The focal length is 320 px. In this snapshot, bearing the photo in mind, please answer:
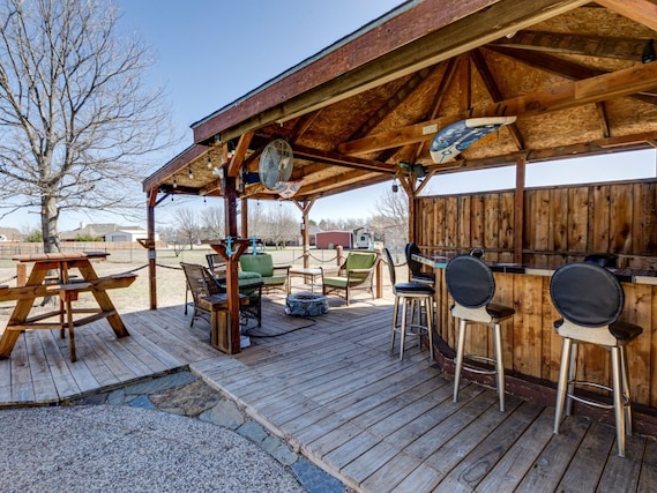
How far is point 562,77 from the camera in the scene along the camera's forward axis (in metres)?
3.30

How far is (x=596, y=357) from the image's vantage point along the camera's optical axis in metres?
2.30

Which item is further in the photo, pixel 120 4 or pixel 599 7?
pixel 120 4

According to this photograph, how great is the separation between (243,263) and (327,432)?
15.7ft

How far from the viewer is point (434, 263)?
293cm

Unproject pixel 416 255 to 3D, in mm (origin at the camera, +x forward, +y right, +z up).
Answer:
(3782, 1031, -108)

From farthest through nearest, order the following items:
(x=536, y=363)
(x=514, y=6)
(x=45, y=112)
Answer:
(x=45, y=112), (x=536, y=363), (x=514, y=6)

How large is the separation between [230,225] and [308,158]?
1.58 meters

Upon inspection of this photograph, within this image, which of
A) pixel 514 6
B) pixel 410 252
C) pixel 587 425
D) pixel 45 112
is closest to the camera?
pixel 514 6

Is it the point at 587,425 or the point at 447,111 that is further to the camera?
the point at 447,111

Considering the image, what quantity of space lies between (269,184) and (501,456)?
3139 mm

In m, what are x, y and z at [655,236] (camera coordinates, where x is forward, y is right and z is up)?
(3.34, 3.40, 0.11)

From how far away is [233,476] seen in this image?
1799 millimetres

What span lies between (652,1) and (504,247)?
369cm

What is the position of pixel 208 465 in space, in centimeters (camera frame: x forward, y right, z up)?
(189, -71, -129)

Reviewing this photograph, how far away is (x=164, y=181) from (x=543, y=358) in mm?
5883

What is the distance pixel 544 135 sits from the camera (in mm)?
4729

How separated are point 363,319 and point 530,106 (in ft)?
11.1

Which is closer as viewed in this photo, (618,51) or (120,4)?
(618,51)

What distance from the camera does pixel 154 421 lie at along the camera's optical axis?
7.76 ft

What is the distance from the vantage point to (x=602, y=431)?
207cm

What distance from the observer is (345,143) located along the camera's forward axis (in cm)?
477

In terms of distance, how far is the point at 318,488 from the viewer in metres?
1.69
